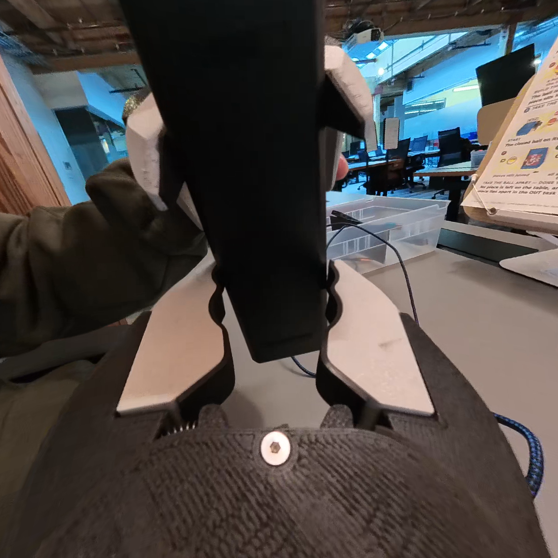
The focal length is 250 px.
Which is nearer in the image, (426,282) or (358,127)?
(358,127)

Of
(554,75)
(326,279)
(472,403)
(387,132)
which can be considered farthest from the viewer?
(387,132)

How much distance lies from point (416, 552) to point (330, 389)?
0.120 ft

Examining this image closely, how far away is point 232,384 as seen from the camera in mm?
79

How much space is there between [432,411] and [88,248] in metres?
0.290

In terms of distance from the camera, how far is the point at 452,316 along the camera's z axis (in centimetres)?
32.7

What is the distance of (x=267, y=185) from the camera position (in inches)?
3.44

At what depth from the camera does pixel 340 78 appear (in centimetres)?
7.6

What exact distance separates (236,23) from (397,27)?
7.083m

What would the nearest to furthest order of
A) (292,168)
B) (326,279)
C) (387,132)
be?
(292,168) < (326,279) < (387,132)

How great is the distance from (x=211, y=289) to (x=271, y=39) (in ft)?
0.263

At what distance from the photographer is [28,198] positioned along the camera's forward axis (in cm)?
64.0

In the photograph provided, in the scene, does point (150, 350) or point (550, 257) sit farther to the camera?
point (550, 257)

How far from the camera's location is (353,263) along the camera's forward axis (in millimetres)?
462

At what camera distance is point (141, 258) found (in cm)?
24.1

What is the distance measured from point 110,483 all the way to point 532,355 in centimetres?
35.7

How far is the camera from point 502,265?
1.390ft

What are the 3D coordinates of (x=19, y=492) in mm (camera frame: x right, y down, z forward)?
(-180, 148, 170)

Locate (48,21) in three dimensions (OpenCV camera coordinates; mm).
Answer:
(-3290, -3670, 3415)

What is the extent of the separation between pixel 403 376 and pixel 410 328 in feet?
0.070

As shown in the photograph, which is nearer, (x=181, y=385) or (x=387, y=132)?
(x=181, y=385)

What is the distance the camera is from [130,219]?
0.696ft

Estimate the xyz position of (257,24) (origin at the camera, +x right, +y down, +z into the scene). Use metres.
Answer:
(-0.006, -0.063, 0.060)
